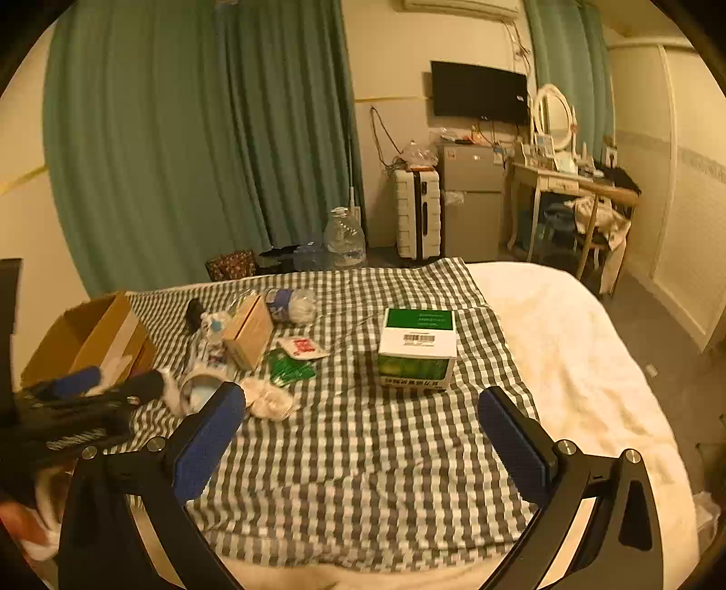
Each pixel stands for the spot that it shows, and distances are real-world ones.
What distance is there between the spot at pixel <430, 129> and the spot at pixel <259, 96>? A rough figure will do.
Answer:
1.3 meters
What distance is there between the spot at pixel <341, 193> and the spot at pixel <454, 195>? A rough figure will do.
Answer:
0.9 meters
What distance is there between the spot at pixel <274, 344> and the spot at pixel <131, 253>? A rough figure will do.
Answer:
1.0 meters
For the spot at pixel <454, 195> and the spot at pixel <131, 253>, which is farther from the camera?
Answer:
The spot at pixel <454, 195>
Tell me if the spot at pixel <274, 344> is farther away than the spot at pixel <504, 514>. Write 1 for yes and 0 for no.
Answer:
1
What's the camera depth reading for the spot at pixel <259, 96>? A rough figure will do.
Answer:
1.6 meters
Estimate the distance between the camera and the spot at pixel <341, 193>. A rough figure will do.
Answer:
2.0 meters
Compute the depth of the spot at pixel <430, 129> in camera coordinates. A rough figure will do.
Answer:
1.6 meters
